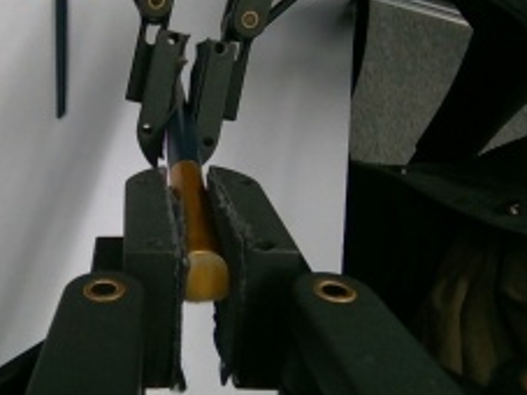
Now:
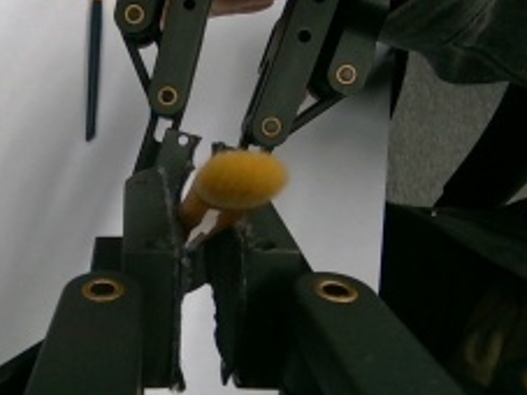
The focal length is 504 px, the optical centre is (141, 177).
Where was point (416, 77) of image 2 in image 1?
[394, 39]
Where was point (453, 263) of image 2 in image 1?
[424, 215]
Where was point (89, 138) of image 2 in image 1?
[60, 115]
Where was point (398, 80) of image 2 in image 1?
[361, 40]
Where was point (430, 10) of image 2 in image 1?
moved
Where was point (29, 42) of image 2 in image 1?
out of view
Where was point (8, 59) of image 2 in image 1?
out of view
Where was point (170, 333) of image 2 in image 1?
on the gripper
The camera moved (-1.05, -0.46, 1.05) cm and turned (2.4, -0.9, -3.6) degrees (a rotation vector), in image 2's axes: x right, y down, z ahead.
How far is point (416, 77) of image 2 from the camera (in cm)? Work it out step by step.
Same point in image 1: (394, 39)
Lens distortion: small
Without the rotation = (394, 39) rotated by (-2.4, 0.9, 3.6) degrees = (409, 77)
Disparity in x = 409 - 416 = -7 px, too small to triangulate
Estimated depth ≈ 123.7 cm
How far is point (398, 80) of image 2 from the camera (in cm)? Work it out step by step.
Same point in image 1: (361, 40)
Lens distortion: small
Without the rotation = (361, 40) rotated by (-2.4, 0.9, 3.6) degrees = (376, 76)
Disparity in x = 376 - 398 = -22 px
Pixels from centre = 376 - 141 = 235 px
Depth = (focal length × move right - pixels from centre × move ahead) / disparity = (504 × (-1.05) - 235 × 1.05) / (-22) = (-529.2 - 246.75) / (-22) = -775.95 / (-22) = 35.3 cm
